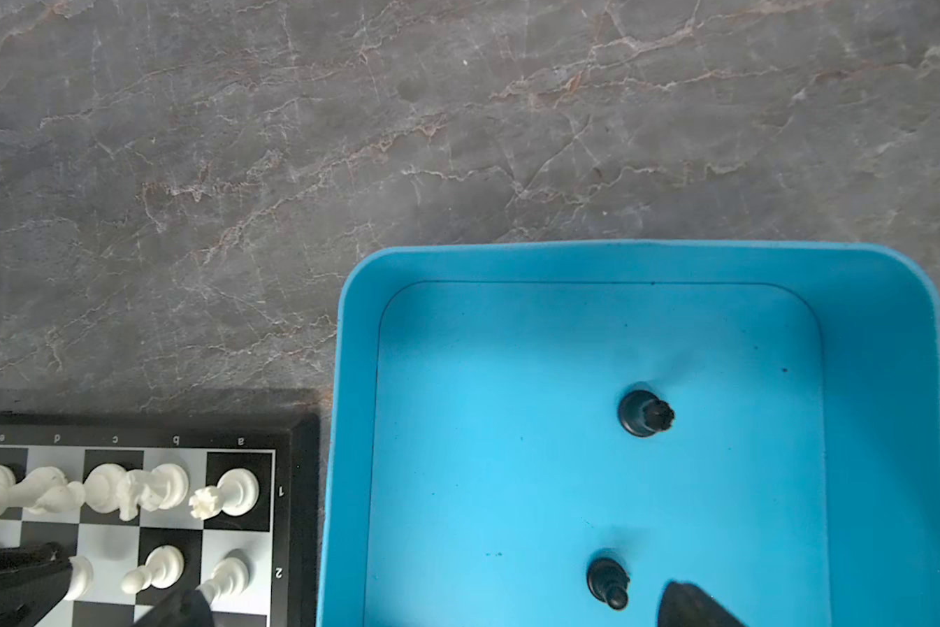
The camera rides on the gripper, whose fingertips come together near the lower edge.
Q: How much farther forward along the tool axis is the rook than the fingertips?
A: 8.2 cm
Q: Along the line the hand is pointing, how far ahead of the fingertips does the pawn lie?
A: 5.8 cm
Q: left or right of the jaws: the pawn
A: right
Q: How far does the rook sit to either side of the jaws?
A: right 8.1 cm
